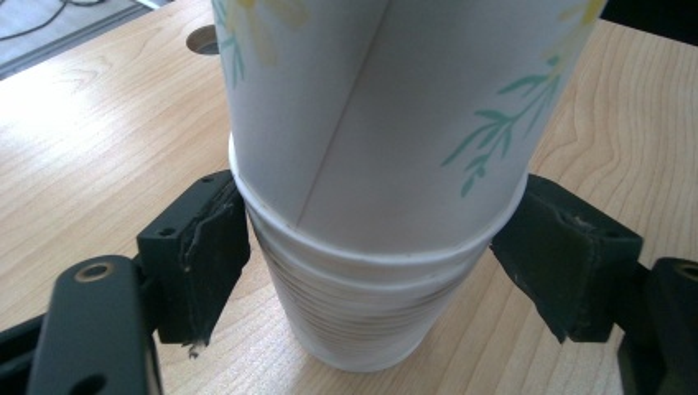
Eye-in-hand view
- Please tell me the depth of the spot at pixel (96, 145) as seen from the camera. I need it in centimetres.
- About 23.3 cm
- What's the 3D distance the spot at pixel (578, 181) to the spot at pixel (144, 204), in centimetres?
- About 26.5 cm
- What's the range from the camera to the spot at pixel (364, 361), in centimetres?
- About 13.1 cm
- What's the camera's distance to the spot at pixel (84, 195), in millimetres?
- About 210 mm
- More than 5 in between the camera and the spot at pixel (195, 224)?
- Nope
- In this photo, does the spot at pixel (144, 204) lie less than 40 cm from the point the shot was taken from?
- Yep
